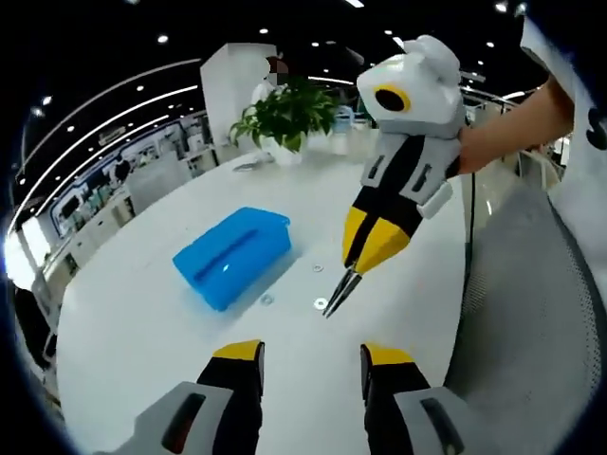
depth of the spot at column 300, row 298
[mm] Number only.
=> 250
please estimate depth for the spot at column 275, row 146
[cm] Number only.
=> 70.6
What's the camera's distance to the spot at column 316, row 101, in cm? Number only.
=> 55.9
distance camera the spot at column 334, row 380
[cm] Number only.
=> 16.3
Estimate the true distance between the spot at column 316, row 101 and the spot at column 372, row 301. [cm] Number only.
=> 65.6
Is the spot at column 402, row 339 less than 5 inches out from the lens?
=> No.
